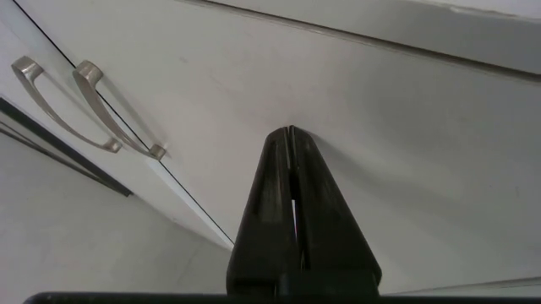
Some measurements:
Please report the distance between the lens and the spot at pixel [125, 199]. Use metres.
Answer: 0.948
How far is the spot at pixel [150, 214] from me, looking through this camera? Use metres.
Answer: 0.913
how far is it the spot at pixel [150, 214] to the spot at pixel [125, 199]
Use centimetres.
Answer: 11.7
